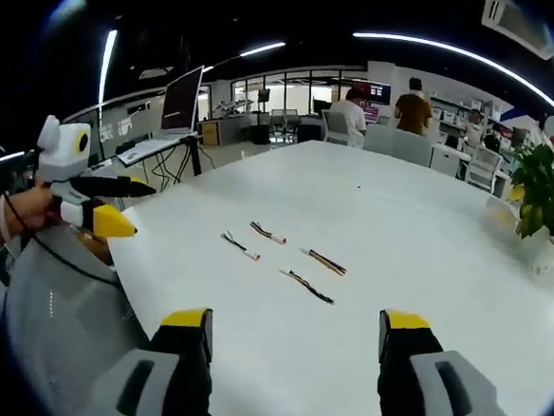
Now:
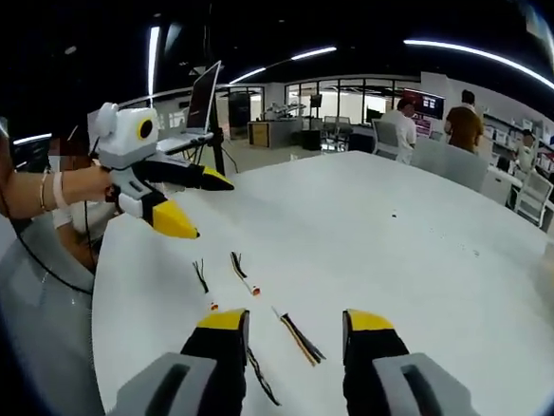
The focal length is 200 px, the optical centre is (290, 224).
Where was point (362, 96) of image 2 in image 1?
[309, 87]
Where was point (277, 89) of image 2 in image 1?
[223, 87]
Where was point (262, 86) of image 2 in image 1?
[208, 85]
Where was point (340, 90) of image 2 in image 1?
[286, 83]
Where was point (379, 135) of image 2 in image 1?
[329, 124]
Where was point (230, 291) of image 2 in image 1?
[263, 245]
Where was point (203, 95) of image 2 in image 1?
[184, 96]
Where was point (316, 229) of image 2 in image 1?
[305, 200]
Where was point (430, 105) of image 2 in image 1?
[377, 93]
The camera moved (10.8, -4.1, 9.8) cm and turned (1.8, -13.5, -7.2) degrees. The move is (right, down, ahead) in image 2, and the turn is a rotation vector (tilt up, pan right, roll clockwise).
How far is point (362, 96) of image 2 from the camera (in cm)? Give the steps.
Same point in image 1: (309, 87)
Lens distortion: too large to triangulate
Depth by eye ~ 454.5 cm
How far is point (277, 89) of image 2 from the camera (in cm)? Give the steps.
Same point in image 1: (223, 87)
Lens distortion: too large to triangulate
Depth by eye ~ 536.2 cm
